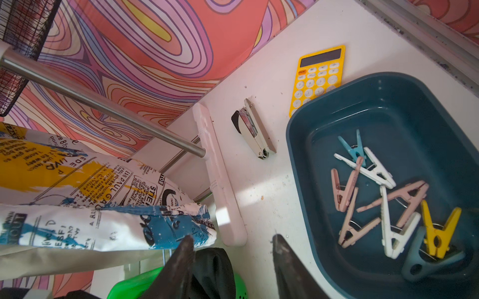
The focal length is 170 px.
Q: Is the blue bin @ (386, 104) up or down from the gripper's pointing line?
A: up
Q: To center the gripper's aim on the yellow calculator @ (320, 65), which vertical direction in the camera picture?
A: up
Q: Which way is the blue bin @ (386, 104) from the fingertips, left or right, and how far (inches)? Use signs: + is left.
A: -9.2
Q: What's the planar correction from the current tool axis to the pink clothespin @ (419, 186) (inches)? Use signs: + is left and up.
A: -9.1, -1.6
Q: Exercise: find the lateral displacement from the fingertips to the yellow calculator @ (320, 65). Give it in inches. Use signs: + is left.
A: -7.0
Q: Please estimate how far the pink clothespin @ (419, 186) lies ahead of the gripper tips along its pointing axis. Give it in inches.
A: 4.1
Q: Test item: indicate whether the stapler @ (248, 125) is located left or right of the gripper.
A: right
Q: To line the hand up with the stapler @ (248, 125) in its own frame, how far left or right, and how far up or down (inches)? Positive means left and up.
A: -1.5, -1.6
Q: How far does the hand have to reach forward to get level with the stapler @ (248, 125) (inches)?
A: 12.4
